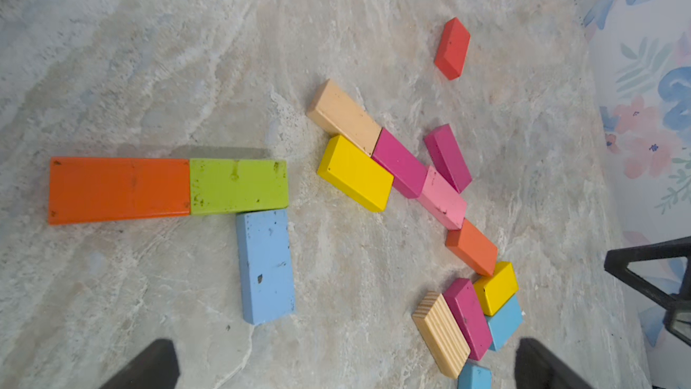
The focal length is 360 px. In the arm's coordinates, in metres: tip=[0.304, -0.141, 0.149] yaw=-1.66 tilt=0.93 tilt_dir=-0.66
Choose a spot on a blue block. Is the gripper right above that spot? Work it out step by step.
Blue block: at (261, 227)
Going straight down, the gripper lands at: (205, 301)
Offset right in the image ≈ 0.025 m
Offset up in the image ≈ 0.038 m
Image right, in the arm's axes = (cos(yaw), sin(yaw)) = (cos(-1.66), sin(-1.66)) = (-0.089, -0.996)
Image up, in the arm's axes = (-sin(yaw), cos(yaw)) = (0.996, -0.089)
Move = offset right × image right + offset up × image up = 0.025 × (-0.089, -0.996) + 0.038 × (0.996, -0.089) = (0.036, -0.028) m
New position = tip + move = (0.304, -0.141) + (0.036, -0.028) = (0.340, -0.169) m
Length of the move = √(0.036² + (-0.028)²) = 0.046 m
Lined up (within 0.02 m)? 0.046 ≥ 0.02, so no
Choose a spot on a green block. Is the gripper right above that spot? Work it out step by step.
Green block: at (229, 186)
Going straight down, the gripper lands at: (205, 301)
Offset right in the image ≈ 0.003 m
Offset up in the image ≈ 0.060 m
Image right, in the arm's axes = (cos(yaw), sin(yaw)) = (cos(-1.66), sin(-1.66)) = (-0.089, -0.996)
Image up, in the arm's axes = (-sin(yaw), cos(yaw)) = (0.996, -0.089)
Move = offset right × image right + offset up × image up = 0.003 × (-0.089, -0.996) + 0.060 × (0.996, -0.089) = (0.059, -0.008) m
New position = tip + move = (0.304, -0.141) + (0.059, -0.008) = (0.363, -0.149) m
Length of the move = √(0.059² + (-0.008)²) = 0.060 m
Lined up (within 0.02 m)? 0.060 ≥ 0.02, so no
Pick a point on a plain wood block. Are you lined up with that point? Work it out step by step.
Plain wood block: at (335, 112)
Going straight down, the gripper lands at: (205, 301)
Offset right in the image ≈ 0.076 m
Offset up in the image ≈ 0.118 m
Image right, in the arm's axes = (cos(yaw), sin(yaw)) = (cos(-1.66), sin(-1.66)) = (-0.089, -0.996)
Image up, in the arm's axes = (-sin(yaw), cos(yaw)) = (0.996, -0.089)
Move = offset right × image right + offset up × image up = 0.076 × (-0.089, -0.996) + 0.118 × (0.996, -0.089) = (0.111, -0.086) m
New position = tip + move = (0.304, -0.141) + (0.111, -0.086) = (0.415, -0.227) m
Length of the move = √(0.111² + (-0.086)²) = 0.140 m
Lined up (within 0.02 m)? 0.140 ≥ 0.02, so no
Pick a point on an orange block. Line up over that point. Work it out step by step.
Orange block: at (99, 190)
Going straight down, the gripper lands at: (205, 301)
Offset right in the image ≈ -0.059 m
Offset up in the image ≈ 0.052 m
Image right, in the arm's axes = (cos(yaw), sin(yaw)) = (cos(-1.66), sin(-1.66)) = (-0.089, -0.996)
Image up, in the arm's axes = (-sin(yaw), cos(yaw)) = (0.996, -0.089)
Move = offset right × image right + offset up × image up = -0.059 × (-0.089, -0.996) + 0.052 × (0.996, -0.089) = (0.057, 0.054) m
New position = tip + move = (0.304, -0.141) + (0.057, 0.054) = (0.361, -0.087) m
Length of the move = √(0.057² + 0.054²) = 0.079 m
Lined up to begin with (within 0.02 m)? 0.079 ≥ 0.02, so no
